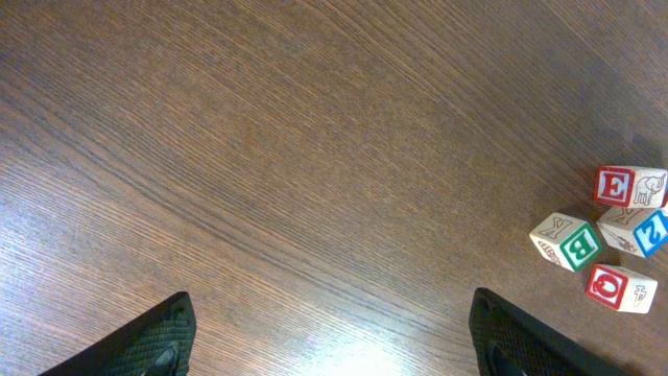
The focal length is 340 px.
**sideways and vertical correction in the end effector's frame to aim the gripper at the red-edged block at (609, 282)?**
right 23.3 centimetres, down 12.4 centimetres

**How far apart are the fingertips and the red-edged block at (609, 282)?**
roughly 30.4 centimetres

